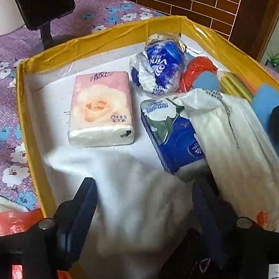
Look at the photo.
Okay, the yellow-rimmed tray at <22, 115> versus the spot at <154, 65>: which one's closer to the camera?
yellow-rimmed tray at <22, 115>
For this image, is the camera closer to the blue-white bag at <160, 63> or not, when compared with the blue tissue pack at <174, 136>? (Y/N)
N
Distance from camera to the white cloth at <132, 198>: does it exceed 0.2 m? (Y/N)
N
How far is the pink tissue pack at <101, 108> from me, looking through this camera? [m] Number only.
0.176
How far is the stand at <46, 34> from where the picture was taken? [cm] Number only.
26.4
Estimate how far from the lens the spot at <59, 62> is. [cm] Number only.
22.0
